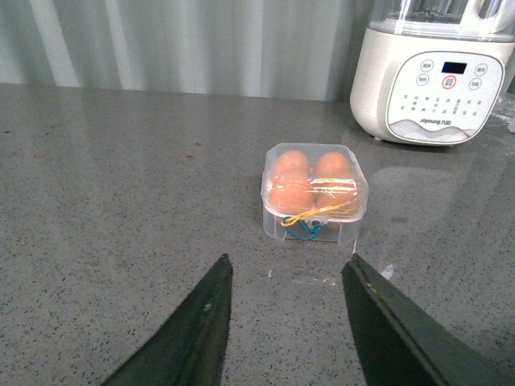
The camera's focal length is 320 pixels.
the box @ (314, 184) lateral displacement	4.5 cm to the right
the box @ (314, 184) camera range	30.1 cm
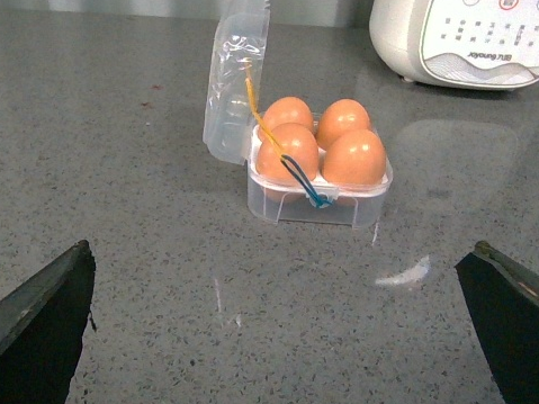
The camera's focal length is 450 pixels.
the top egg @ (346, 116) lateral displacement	7.3 cm to the right
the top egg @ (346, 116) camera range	33.4 cm
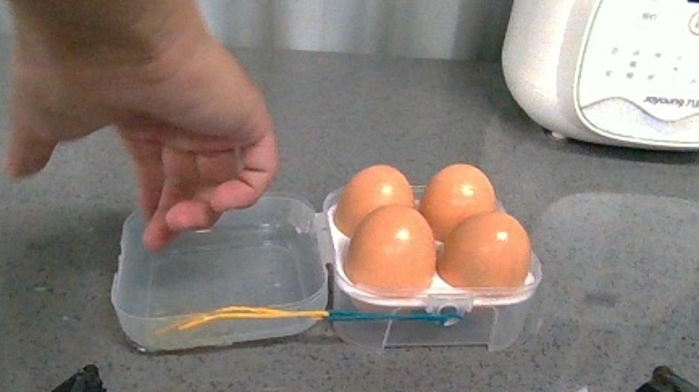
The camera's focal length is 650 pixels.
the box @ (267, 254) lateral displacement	3.4 cm to the left
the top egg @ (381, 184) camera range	33.3 cm
